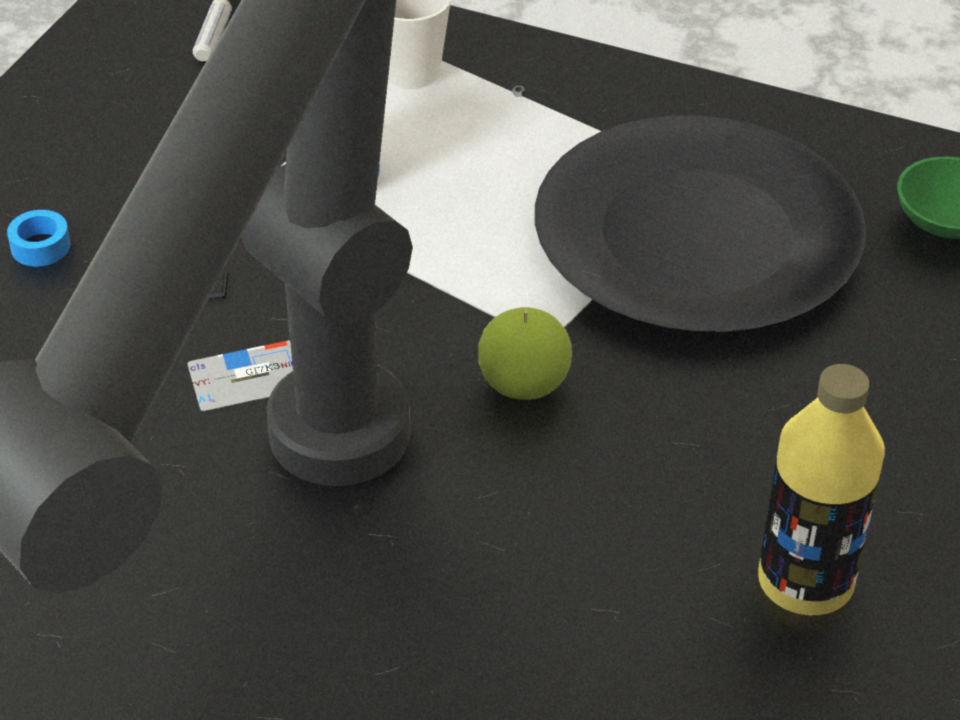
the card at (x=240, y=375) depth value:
1.5 m.
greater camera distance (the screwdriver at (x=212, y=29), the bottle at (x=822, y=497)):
The screwdriver.
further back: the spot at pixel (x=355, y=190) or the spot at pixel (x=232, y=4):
The spot at pixel (x=232, y=4).
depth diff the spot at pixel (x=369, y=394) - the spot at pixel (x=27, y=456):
0.5 m.
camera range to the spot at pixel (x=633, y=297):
1.5 m.
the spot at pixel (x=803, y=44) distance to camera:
3.2 m.
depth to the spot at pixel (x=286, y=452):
1.4 m.
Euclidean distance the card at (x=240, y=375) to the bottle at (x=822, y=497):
0.5 m.
